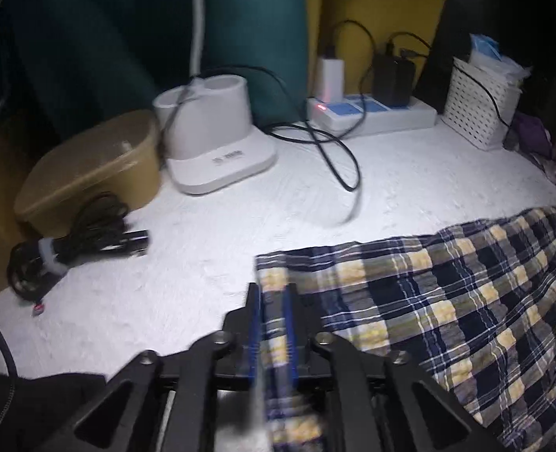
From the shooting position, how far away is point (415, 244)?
0.150m

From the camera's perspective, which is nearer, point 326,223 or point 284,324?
point 284,324

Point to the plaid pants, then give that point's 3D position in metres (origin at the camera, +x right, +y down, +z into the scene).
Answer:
(450, 308), at (0.110, 0.052, 0.118)

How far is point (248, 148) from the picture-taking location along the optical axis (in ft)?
0.740

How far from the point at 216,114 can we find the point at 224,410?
0.226 meters

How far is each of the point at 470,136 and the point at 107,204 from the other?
1.486 feet

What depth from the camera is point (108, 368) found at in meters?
0.105

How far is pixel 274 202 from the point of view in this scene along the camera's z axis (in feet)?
0.633

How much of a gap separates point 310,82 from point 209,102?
128mm

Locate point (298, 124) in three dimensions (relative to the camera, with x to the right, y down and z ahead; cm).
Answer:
(2.5, -12.2, 27.2)

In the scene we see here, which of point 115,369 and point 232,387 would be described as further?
point 115,369

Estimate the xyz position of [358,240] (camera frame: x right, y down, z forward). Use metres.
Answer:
(0.058, 0.010, 0.167)

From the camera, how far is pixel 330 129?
0.247 meters

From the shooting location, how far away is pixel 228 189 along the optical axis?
20.4 cm

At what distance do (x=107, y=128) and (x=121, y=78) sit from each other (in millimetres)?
54

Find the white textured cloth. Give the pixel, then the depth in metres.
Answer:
(234, 222), 0.180 metres

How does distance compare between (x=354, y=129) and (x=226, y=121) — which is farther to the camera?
(x=354, y=129)

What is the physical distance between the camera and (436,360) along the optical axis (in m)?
0.096

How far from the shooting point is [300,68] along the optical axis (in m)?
0.214
